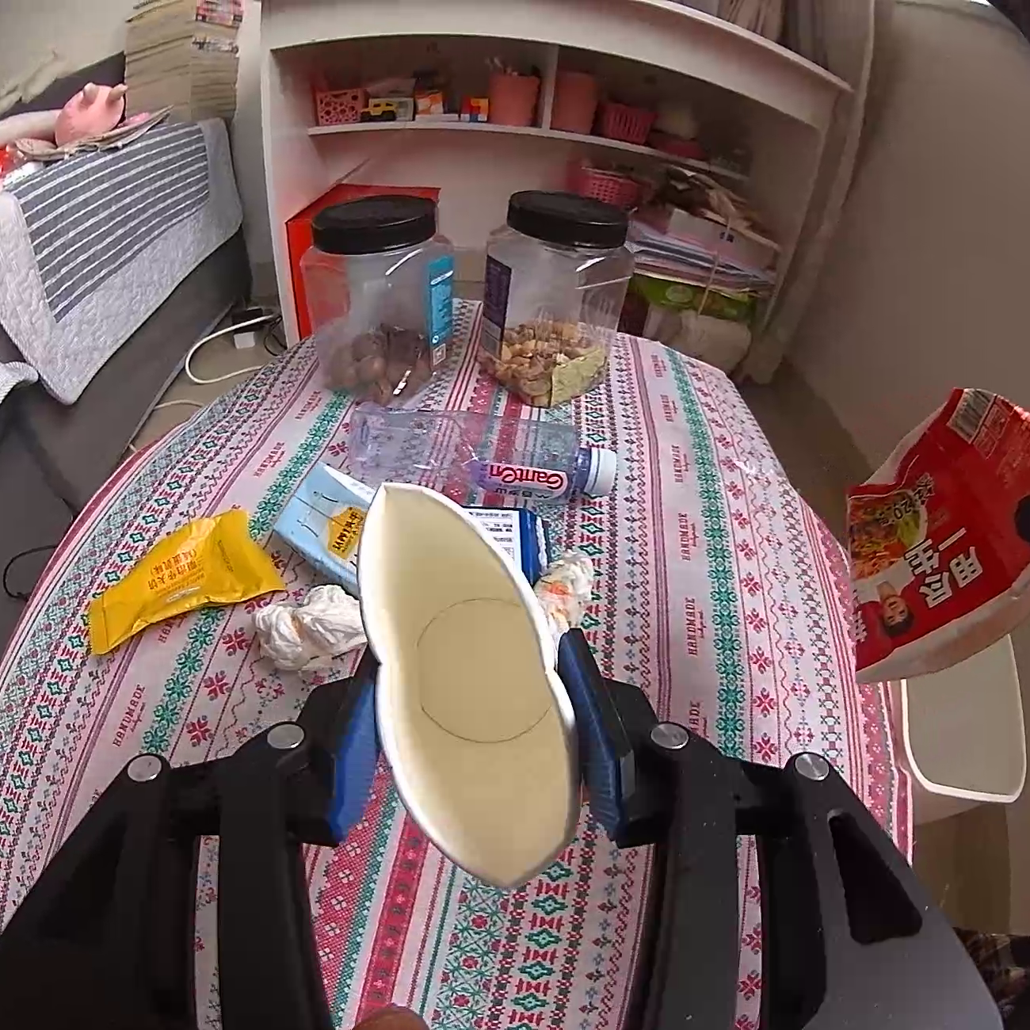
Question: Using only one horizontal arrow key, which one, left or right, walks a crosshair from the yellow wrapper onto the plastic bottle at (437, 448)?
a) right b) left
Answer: a)

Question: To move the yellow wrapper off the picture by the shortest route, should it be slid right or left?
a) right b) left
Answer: b)

